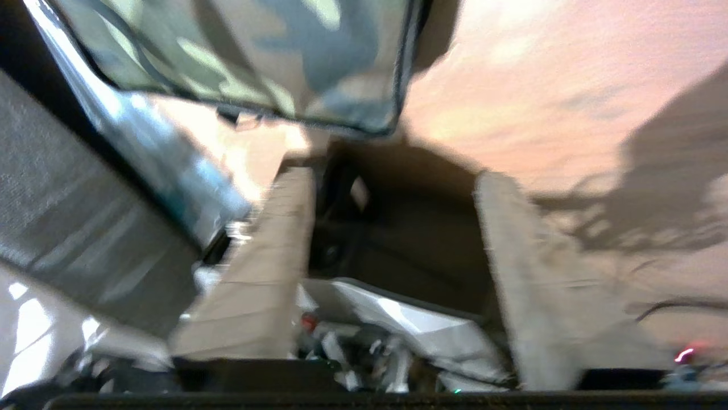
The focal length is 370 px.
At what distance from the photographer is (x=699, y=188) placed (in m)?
0.47

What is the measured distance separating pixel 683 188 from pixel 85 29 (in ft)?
2.35

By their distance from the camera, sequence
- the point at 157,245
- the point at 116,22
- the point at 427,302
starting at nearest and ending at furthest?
the point at 116,22 < the point at 427,302 < the point at 157,245

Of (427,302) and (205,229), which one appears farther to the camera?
(205,229)

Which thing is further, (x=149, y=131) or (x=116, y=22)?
(x=149, y=131)

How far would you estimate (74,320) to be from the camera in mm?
632

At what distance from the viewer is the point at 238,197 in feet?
2.64

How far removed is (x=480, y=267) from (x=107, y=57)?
0.48 meters

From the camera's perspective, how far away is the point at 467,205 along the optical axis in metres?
0.59

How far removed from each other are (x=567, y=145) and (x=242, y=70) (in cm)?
41.8

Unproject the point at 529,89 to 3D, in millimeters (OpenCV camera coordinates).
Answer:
(203, -143, 445)

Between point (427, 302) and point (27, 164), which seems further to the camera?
point (27, 164)

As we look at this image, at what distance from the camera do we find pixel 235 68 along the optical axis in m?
0.33

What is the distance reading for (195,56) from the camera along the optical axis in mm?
330

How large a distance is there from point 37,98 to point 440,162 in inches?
26.12

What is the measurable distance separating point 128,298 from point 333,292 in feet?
1.74

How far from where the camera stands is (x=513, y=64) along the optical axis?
42.8cm

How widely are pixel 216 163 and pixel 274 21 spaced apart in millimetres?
534

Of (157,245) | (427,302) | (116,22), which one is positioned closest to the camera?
(116,22)

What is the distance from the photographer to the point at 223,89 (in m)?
0.35

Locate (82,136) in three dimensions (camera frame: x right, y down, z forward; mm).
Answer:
(-508, -123, 650)

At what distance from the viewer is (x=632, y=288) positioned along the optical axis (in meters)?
0.63

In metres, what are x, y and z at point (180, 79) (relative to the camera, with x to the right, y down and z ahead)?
(-0.181, -0.124, 0.357)
